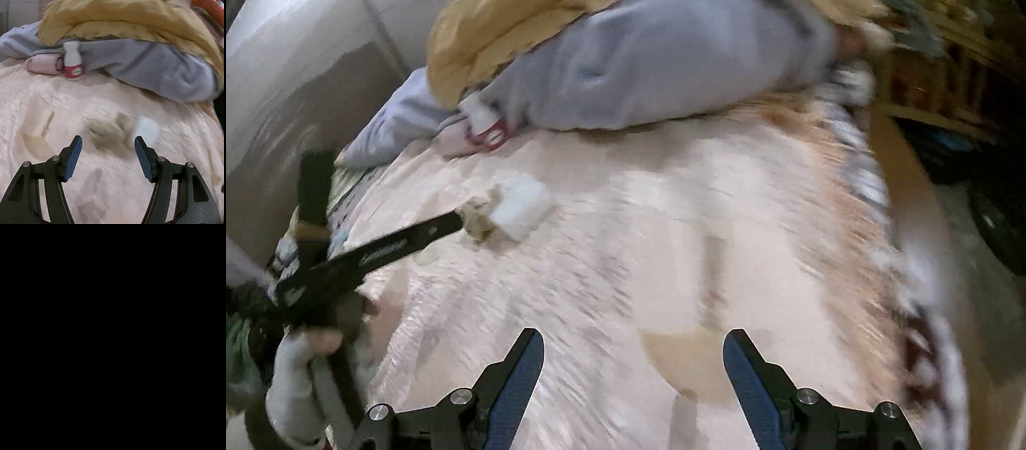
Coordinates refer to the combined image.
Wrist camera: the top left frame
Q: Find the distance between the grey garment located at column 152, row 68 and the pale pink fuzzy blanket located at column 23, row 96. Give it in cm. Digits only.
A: 30.6
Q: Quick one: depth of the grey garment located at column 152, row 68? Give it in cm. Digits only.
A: 21.2
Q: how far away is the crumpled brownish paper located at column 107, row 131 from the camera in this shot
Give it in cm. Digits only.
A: 14.9
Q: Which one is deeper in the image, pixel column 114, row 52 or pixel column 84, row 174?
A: pixel column 114, row 52
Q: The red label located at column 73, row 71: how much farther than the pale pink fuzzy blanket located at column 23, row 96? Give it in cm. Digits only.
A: 7.3
